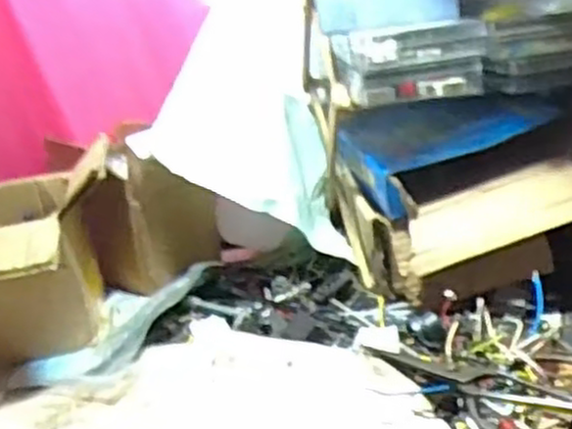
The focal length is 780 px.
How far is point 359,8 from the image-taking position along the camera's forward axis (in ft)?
2.33

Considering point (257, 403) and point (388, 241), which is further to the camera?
point (388, 241)

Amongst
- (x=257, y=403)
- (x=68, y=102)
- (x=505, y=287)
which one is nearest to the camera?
(x=257, y=403)

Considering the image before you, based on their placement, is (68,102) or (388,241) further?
(68,102)

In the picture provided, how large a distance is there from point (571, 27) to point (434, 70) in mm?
120

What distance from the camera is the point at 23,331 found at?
0.83 m

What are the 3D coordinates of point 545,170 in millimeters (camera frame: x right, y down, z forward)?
(235, -40, 689)

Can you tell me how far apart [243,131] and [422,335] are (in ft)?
1.08

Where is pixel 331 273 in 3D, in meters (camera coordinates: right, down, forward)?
(0.048, 0.061, 0.804)

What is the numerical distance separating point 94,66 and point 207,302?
314mm

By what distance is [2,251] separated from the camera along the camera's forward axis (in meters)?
0.70

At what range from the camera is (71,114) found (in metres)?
0.91

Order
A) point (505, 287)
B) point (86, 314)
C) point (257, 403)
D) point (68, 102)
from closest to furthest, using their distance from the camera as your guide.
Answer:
point (257, 403) → point (505, 287) → point (86, 314) → point (68, 102)

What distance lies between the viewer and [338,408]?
1.904 feet

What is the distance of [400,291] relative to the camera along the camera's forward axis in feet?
2.31

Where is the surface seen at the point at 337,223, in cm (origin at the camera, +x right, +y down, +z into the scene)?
(5.9, 1.1, 88.7)

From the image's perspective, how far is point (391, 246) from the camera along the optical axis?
2.307 feet

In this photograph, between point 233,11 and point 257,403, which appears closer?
point 257,403

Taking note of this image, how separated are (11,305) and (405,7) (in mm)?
492

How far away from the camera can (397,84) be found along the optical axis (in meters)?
0.67

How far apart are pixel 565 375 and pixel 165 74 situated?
0.58 m

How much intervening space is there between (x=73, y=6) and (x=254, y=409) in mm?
553

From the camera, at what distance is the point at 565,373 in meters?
0.56
